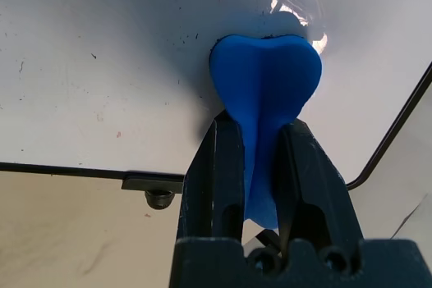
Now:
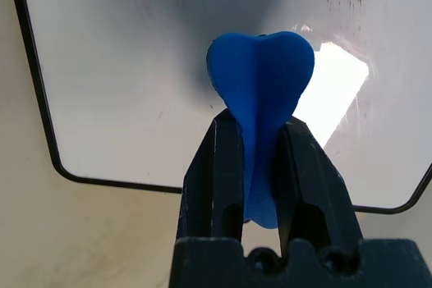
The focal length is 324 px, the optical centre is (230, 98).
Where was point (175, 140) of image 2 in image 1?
[68, 119]
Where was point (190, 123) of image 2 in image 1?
[86, 96]
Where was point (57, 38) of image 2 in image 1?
out of view
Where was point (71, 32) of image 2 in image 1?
out of view
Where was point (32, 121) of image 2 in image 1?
out of view
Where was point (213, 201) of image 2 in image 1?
on the gripper
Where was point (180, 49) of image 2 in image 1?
out of view
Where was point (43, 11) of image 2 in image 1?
out of view
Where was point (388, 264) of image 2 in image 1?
on the gripper
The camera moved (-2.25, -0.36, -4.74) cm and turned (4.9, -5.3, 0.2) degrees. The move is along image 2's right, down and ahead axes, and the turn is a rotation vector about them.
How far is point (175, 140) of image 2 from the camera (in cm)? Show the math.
In image 1: (68, 119)
Lens distortion: small
Without the rotation = (68, 119) rotated by (-4.9, 5.3, -0.2) degrees = (103, 146)
Shift in x = 103 - 175 = -72 px
Pixels from centre = 103 - 230 = -127 px
Depth = (focal length * move right - pixels from centre * move ahead) / shift = (324 * (-2.25) - (-127) * (-4.74)) / (-72) = (-729 - 601.98) / (-72) = -1330.98 / (-72) = 18.5 cm
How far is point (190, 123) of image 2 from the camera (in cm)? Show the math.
In image 1: (86, 96)
Lens distortion: small
Without the rotation = (86, 96) rotated by (-4.9, 5.3, -0.2) degrees = (120, 124)
Shift in x = 120 - 190 = -70 px
Pixels from centre = 120 - 230 = -110 px
Depth = (focal length * move right - pixels from centre * move ahead) / shift = (324 * (-2.25) - (-110) * (-4.74)) / (-70) = (-729 - 521.4) / (-70) = -1250.4 / (-70) = 17.9 cm
